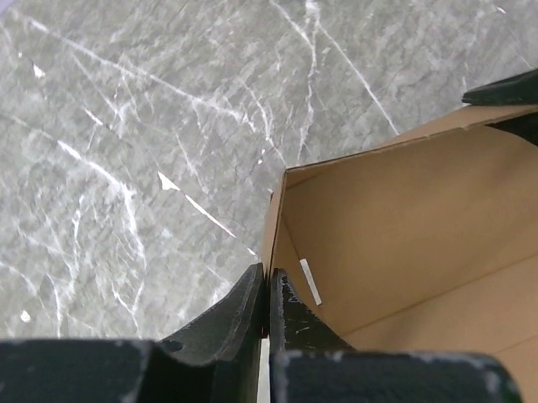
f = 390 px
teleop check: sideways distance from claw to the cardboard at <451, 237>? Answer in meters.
Approximately 0.122 m right.
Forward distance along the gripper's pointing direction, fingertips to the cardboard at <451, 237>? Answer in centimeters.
9.1 cm more.
